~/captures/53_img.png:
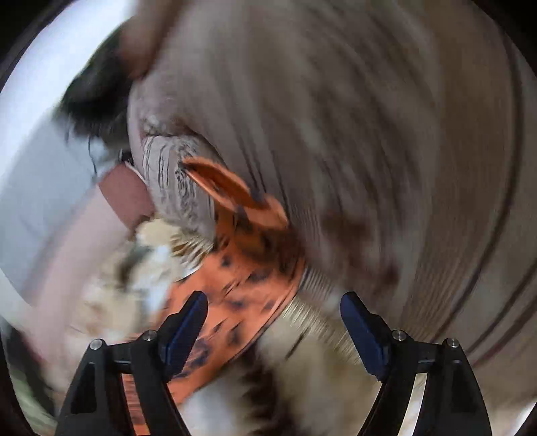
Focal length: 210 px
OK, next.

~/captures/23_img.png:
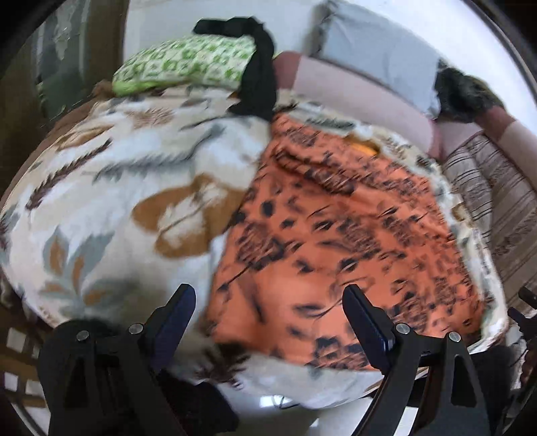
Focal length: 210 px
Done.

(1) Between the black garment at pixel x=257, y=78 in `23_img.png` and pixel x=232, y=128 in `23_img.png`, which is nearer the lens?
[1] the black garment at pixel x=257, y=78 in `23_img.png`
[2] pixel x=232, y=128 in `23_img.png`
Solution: [2] pixel x=232, y=128 in `23_img.png`
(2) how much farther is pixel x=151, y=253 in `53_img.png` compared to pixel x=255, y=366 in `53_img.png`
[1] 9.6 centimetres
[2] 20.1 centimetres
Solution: [2] 20.1 centimetres
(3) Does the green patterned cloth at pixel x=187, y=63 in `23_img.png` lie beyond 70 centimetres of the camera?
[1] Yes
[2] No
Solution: [2] No
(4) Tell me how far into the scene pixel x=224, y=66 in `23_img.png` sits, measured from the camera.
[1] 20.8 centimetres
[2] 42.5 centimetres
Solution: [2] 42.5 centimetres
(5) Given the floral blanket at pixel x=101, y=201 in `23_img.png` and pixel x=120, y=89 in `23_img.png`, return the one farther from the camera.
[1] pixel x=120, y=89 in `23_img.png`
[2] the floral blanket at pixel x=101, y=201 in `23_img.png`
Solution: [1] pixel x=120, y=89 in `23_img.png`
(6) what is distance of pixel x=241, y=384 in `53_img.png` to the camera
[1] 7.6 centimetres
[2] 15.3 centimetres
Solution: [2] 15.3 centimetres
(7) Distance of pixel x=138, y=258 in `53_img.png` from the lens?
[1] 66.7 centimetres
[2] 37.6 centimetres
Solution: [2] 37.6 centimetres
